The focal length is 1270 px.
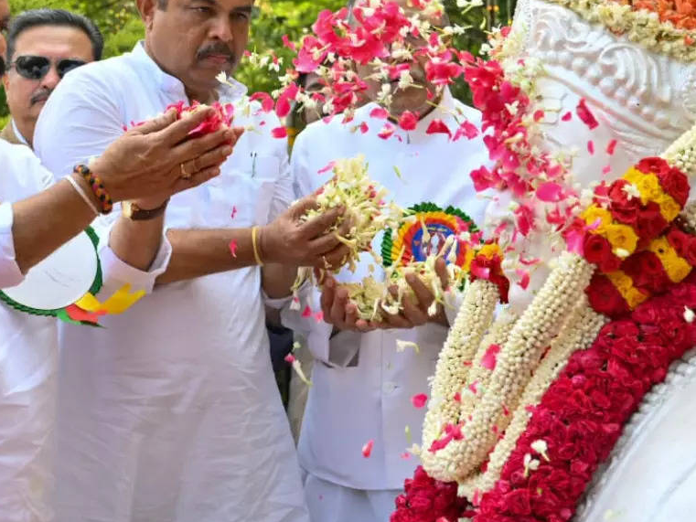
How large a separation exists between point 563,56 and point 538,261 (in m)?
0.41

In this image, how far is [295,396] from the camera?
590 cm

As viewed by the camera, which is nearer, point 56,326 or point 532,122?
point 532,122

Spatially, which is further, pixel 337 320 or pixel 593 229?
pixel 337 320

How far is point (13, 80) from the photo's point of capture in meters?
5.80

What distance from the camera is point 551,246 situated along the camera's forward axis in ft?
8.42

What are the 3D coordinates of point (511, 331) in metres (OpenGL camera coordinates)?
(0.33, -0.14, -2.59)

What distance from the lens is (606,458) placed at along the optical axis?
8.11 ft

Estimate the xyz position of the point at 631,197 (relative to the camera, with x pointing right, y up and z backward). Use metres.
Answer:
(0.52, 0.12, -2.34)

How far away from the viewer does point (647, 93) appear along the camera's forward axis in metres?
2.43

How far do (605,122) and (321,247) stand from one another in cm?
154

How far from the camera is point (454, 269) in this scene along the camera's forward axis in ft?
10.8

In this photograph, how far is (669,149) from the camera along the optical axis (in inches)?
94.2

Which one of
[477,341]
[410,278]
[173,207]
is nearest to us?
[477,341]

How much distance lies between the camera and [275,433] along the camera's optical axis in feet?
14.6

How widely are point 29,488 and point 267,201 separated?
5.13 feet

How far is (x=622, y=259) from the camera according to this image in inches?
95.5

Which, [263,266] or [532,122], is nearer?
[532,122]

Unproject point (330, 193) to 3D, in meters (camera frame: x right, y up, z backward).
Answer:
(-0.05, 0.19, -3.58)

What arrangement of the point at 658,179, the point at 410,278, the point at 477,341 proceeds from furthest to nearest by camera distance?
the point at 410,278, the point at 477,341, the point at 658,179

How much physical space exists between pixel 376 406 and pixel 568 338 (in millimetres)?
1960

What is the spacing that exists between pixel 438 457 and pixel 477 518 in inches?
8.0

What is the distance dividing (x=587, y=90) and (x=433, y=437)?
0.82 metres
